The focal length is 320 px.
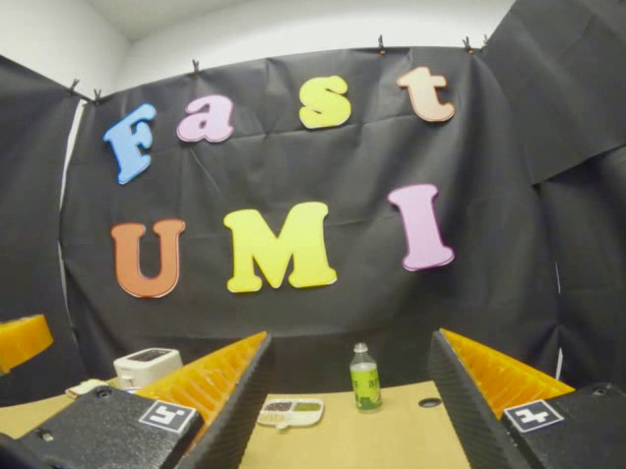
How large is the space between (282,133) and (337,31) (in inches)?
47.00

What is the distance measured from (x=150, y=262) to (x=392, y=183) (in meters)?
0.896

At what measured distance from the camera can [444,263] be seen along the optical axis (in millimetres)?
928

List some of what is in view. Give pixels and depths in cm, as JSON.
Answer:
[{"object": "small green-labelled bottle", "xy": [362, 379], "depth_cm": 62.9}]

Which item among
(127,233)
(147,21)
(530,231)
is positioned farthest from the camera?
(147,21)

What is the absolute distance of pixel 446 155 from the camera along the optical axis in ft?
3.162

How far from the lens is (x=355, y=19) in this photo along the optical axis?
162.4cm

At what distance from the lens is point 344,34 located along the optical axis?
5.258 ft

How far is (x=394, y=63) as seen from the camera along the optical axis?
1.085 meters

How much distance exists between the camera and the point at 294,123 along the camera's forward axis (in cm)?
108.0

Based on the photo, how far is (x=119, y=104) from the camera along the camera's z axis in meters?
1.080

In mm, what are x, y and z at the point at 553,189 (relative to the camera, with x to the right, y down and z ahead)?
(721, -145, 745)

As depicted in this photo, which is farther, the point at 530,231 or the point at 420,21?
the point at 420,21

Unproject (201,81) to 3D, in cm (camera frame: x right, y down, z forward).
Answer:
(-48.2, -70.2, 110.9)

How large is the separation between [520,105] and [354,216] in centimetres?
73.8

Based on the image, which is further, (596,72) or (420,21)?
(420,21)

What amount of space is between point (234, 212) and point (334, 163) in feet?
1.266

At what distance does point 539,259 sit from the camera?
2.762ft
